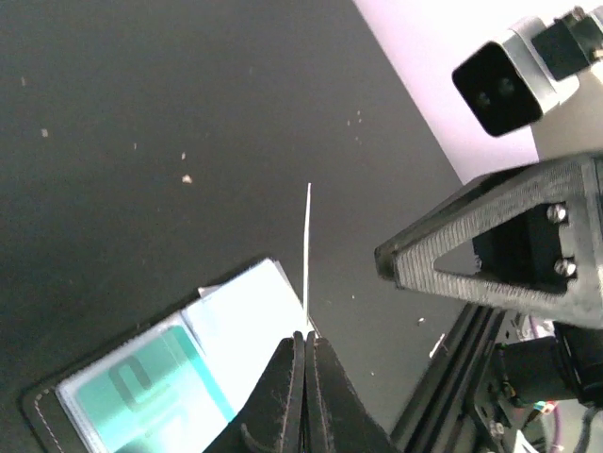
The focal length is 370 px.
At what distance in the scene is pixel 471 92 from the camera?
0.613ft

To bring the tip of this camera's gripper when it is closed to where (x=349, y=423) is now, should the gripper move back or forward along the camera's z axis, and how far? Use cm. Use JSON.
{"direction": "back", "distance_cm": 4.1}

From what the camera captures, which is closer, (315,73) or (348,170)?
(348,170)

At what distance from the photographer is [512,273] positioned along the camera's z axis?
0.176 metres

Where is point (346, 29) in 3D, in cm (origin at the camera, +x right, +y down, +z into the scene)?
(6.6, -30.1, 55.4)

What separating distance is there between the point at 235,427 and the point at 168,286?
0.530 feet

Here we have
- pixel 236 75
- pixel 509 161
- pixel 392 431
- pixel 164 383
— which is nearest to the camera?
pixel 164 383

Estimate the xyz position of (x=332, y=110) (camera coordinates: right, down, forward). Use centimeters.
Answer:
(3.3, -13.3, 41.6)

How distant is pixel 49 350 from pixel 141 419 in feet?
0.160

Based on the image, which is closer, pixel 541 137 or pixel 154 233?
pixel 541 137

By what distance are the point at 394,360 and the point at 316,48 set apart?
0.369 meters

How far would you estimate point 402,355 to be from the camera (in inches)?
12.55

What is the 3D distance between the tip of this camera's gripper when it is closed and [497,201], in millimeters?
95

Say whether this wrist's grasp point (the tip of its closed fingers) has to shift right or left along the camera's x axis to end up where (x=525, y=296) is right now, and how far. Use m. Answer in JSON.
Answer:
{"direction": "right", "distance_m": 0.084}

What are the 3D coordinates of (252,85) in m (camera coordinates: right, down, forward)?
(-0.046, -0.130, 0.333)

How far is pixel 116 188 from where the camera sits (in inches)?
8.08

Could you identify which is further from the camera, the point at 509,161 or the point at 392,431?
the point at 509,161

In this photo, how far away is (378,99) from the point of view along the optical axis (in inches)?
20.53

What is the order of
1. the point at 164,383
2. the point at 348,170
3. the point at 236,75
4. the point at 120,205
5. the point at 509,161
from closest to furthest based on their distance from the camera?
the point at 164,383, the point at 120,205, the point at 236,75, the point at 348,170, the point at 509,161

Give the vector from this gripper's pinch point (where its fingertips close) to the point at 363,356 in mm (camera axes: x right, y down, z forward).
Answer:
(46, 64, 188)

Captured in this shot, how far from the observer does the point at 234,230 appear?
9.82 inches

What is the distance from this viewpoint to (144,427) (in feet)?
0.521

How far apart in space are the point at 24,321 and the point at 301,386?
145mm

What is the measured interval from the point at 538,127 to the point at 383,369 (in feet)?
0.675

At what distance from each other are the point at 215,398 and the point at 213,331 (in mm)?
33

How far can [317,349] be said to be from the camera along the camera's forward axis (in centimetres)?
8.1

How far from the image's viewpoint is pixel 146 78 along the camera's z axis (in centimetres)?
25.3
